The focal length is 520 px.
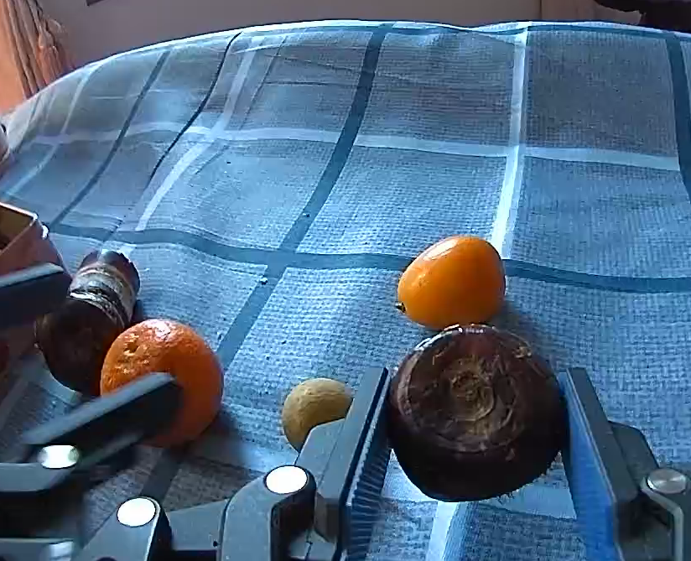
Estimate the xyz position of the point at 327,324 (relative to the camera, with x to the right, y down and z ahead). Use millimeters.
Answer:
(-8, 18, 209)

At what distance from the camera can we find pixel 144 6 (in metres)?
1.078

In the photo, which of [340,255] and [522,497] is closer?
[522,497]

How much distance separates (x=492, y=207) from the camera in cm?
24.8

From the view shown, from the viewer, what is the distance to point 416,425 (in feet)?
0.346

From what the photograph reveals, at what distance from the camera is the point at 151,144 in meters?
0.361

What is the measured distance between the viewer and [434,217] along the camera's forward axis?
0.822 ft

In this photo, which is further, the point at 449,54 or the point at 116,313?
the point at 449,54

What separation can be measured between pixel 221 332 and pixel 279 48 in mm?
243

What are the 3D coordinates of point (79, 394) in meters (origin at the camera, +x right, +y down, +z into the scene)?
(-0.123, 0.051, 0.207)

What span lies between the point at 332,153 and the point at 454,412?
0.762 ft

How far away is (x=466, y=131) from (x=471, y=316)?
157 mm

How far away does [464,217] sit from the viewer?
0.806 ft

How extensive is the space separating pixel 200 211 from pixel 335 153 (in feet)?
0.291

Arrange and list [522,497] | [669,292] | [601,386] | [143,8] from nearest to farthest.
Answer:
[522,497] < [601,386] < [669,292] < [143,8]

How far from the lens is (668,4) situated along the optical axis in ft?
4.377

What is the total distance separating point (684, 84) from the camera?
249mm

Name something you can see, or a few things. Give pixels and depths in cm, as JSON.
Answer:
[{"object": "brown chestnut", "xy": [476, 413], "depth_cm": 10.2}]
